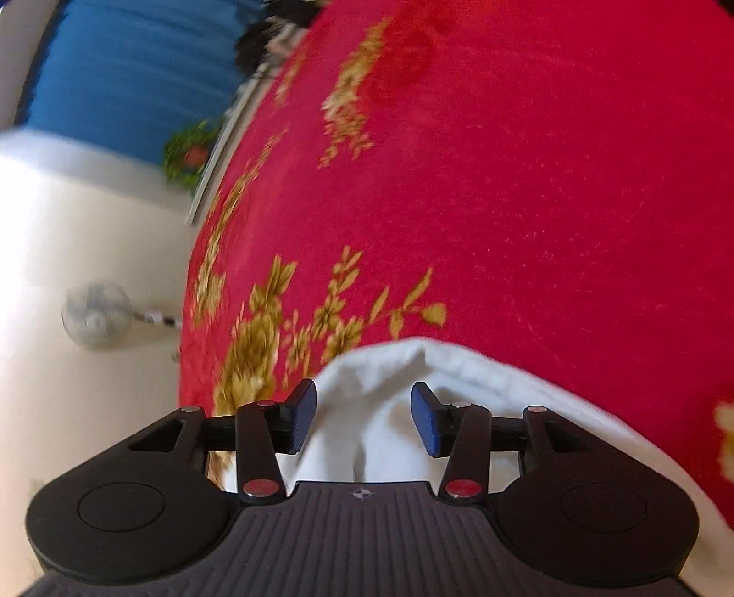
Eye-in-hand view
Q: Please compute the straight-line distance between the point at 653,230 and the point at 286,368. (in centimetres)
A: Estimated: 32.1 cm.
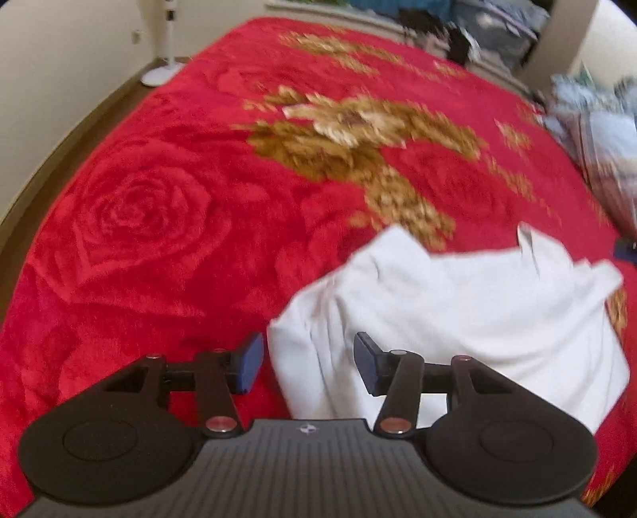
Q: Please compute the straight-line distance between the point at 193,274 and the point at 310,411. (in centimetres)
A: Estimated: 13.8 cm.
